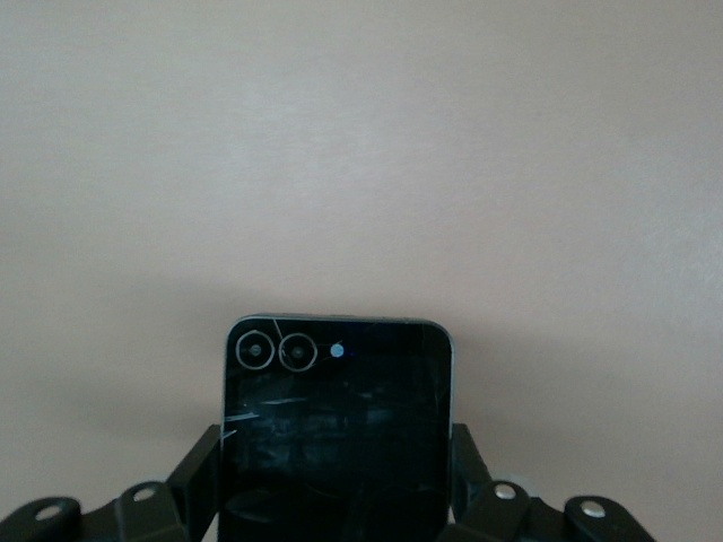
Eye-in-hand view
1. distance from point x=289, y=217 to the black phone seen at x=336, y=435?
They're about 12.6 cm apart.
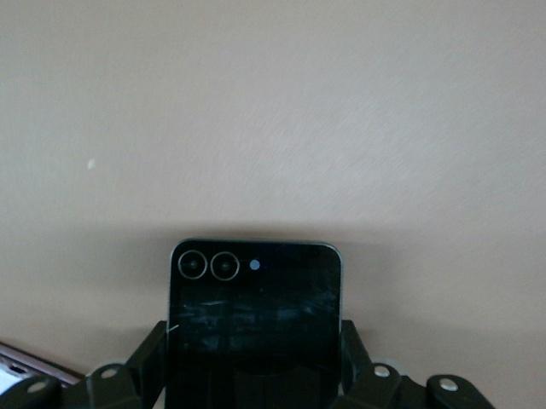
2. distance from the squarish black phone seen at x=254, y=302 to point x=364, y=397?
They're about 6.0 cm apart.
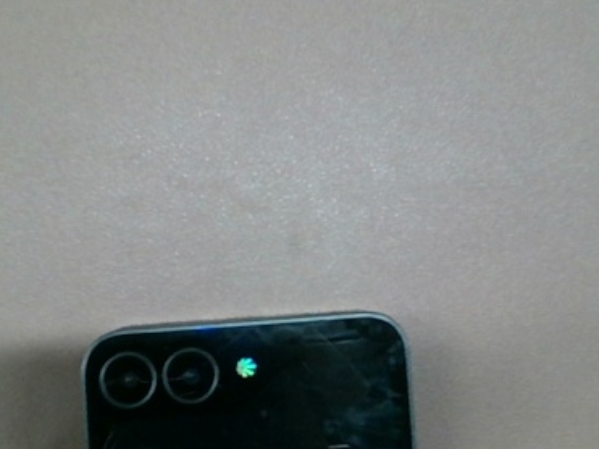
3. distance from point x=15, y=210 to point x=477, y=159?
They're about 11.1 cm apart.
